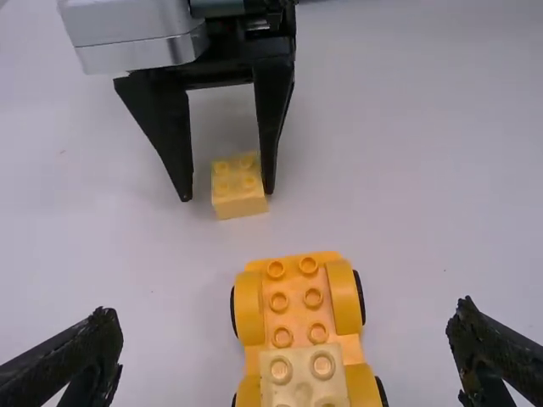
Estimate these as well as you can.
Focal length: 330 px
the pale yellow block @ column 238, row 195 distance from viewpoint	20 cm
the pale yellow block @ column 238, row 195 lateral side	Left
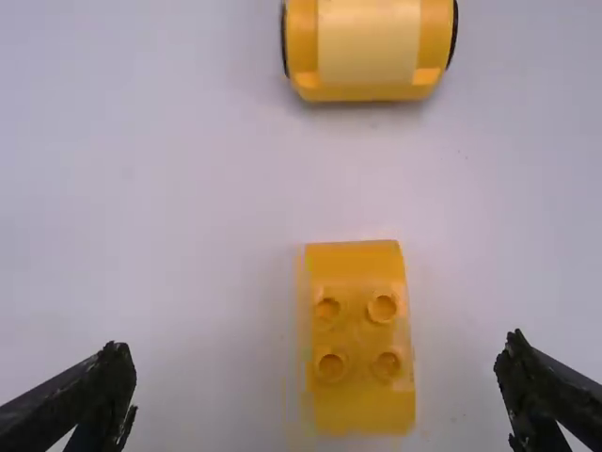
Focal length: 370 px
the yellow block @ column 354, row 333 distance from viewpoint	11 cm
the yellow block @ column 354, row 333 lateral side	Right
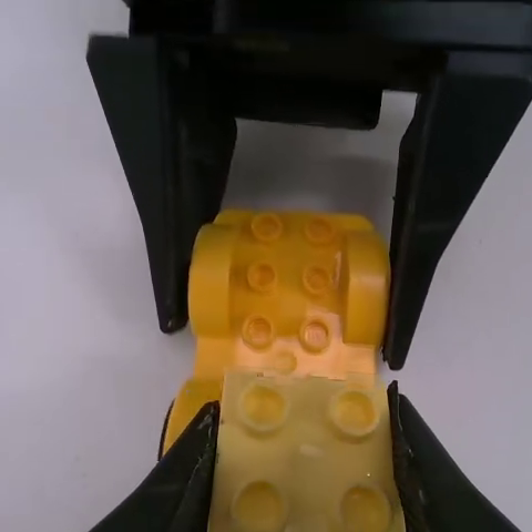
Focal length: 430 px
the yellow block @ column 305, row 462 distance from viewpoint	8 cm
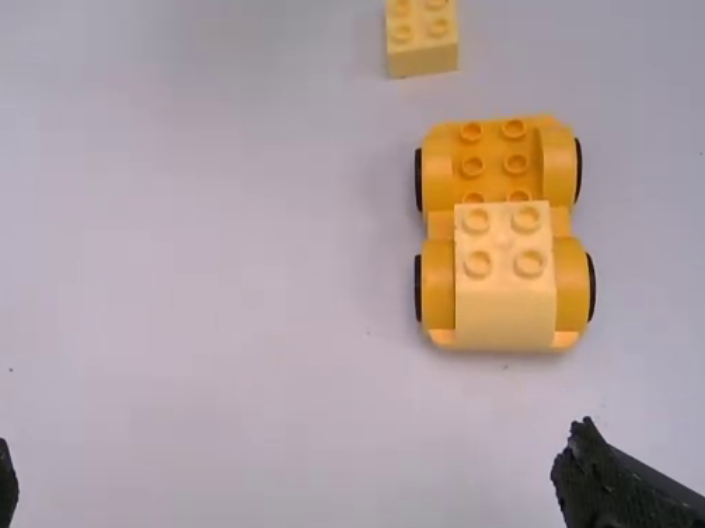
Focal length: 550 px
the deeper yellow studded block @ column 421, row 16 distance from viewpoint	25 cm
